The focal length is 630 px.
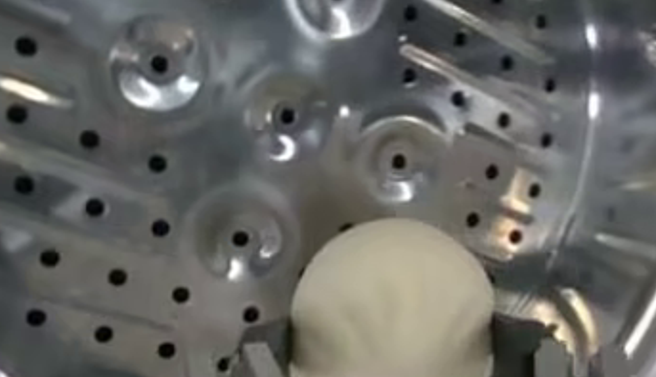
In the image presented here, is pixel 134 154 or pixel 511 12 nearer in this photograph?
pixel 134 154

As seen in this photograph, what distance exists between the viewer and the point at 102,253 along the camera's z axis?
0.787ft

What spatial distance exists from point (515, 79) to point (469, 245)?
0.076 metres

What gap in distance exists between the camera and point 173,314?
0.822 feet

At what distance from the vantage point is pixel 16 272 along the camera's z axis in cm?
23.4

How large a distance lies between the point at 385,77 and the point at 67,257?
5.50 inches

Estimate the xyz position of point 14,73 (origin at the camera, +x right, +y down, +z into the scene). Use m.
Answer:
(-0.107, -0.039, 0.221)

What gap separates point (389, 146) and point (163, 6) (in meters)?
0.102

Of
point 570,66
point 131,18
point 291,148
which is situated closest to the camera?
point 131,18

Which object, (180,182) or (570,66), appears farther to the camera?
(570,66)

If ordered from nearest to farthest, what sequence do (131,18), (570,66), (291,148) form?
(131,18) → (291,148) → (570,66)

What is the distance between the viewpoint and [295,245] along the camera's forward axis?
25.8 centimetres

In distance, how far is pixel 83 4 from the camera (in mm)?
222

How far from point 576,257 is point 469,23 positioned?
0.113 meters

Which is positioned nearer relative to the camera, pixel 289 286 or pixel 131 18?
pixel 131 18

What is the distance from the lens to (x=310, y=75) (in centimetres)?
24.8

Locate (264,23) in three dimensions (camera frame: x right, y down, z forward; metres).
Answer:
(-0.024, -0.062, 0.240)

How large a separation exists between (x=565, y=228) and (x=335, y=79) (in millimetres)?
129

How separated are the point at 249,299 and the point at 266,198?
0.042 metres

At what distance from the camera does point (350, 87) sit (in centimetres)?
25.3

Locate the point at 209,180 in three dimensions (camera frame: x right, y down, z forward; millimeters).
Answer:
(-45, -3, 245)

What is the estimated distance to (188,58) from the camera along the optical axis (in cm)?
23.4

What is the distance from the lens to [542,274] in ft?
0.945
